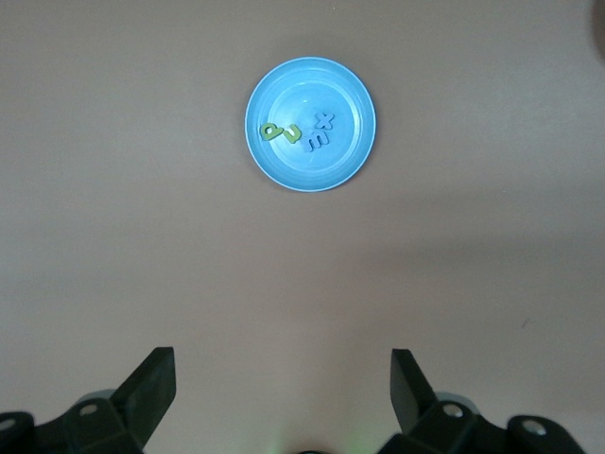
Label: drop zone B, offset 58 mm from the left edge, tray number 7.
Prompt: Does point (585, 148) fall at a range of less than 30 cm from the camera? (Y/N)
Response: N

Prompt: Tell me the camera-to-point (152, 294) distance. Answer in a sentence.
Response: The camera is separated from point (152, 294) by 65.1 cm.

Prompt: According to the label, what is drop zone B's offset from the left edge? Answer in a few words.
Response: 58 mm

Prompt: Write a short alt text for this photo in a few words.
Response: Plastic letters on a blue plate

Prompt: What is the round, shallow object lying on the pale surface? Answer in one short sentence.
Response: It is a blue plate.

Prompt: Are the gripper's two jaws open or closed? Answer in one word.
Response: Open

